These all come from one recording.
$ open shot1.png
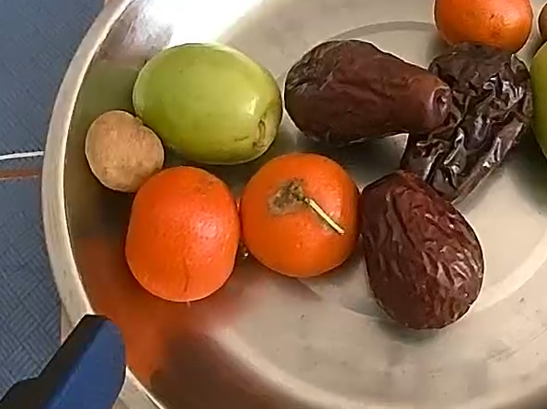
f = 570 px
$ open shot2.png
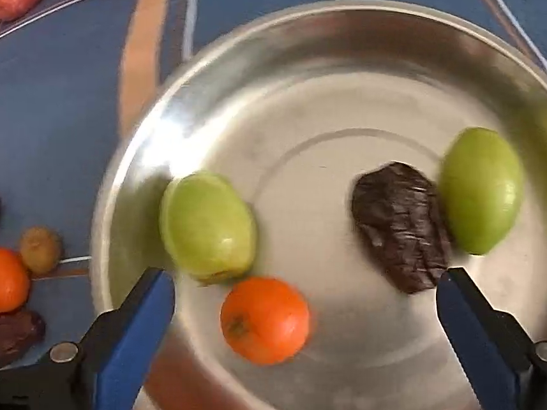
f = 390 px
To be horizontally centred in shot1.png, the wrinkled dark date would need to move left.
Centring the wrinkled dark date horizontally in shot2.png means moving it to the left.
